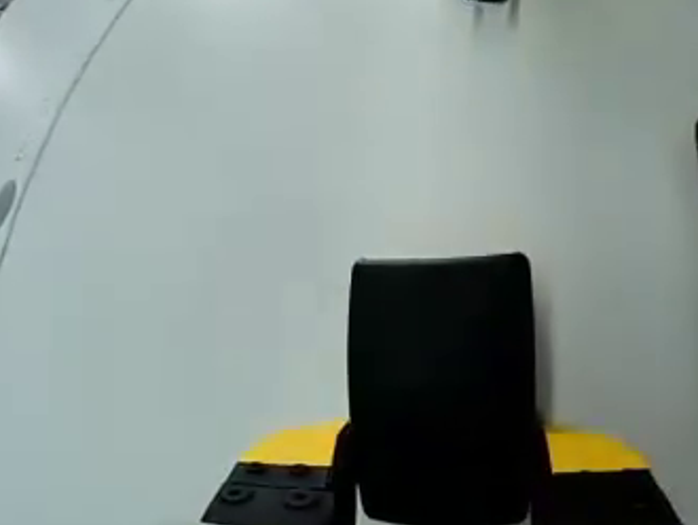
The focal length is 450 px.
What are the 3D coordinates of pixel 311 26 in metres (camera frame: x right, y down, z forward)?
(-0.023, -0.118, 0.205)

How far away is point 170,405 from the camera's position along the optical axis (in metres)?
0.159

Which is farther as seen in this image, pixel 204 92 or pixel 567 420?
pixel 204 92

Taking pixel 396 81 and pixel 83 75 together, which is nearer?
pixel 396 81

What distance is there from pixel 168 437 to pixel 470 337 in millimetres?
125

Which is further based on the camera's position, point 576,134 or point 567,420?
point 576,134

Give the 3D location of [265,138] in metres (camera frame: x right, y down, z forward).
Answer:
(-0.037, -0.052, 0.187)

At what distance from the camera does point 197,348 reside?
16.3 cm

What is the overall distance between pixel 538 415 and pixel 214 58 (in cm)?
22.7

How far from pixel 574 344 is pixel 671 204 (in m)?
0.062

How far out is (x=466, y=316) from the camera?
10.2 cm

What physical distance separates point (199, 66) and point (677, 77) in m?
0.238

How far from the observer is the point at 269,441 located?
99mm

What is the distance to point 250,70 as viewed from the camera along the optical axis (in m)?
0.206

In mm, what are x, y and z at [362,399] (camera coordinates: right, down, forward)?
(2, 33, 105)

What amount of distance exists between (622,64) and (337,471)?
0.590 ft

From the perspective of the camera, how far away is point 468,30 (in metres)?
0.175

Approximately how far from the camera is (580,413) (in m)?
0.116

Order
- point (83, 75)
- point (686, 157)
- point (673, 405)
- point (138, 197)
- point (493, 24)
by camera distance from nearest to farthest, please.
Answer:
point (673, 405) < point (686, 157) < point (493, 24) < point (138, 197) < point (83, 75)

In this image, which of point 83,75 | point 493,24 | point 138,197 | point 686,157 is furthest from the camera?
point 83,75

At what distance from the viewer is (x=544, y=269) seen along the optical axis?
13.3 centimetres

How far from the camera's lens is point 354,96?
180 mm

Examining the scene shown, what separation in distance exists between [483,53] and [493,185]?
6.5cm
